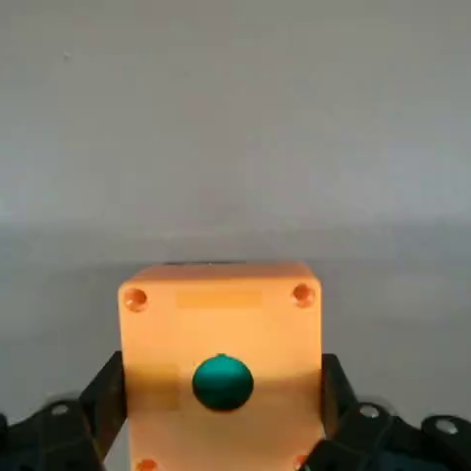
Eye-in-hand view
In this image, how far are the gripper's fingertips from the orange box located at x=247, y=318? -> About 31 millimetres
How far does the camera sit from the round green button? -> About 141 millimetres
